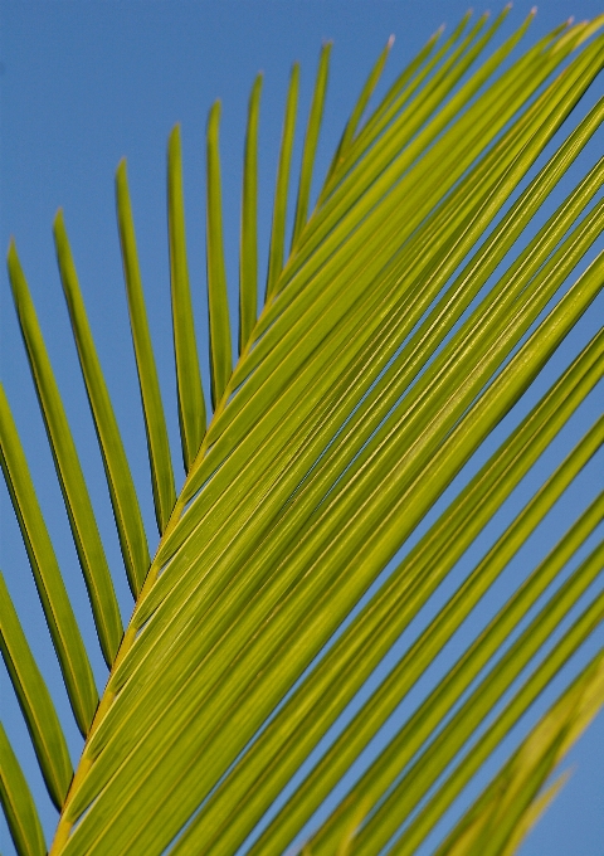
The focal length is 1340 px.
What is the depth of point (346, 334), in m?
1.13
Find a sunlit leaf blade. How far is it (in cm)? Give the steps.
Position in the image: (68, 472)
Endpoints: (11, 242), (110, 665)
Size in the image = sqrt((110 - 11)^2 + (665 - 242)^2) = 434 px
Actual size ≈ 36.0 cm
Depth = focal length * actual size / size in the image = 1340 * 36.0 / 434 = 111.2 cm
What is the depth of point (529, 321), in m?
1.00
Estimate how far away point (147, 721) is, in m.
0.97
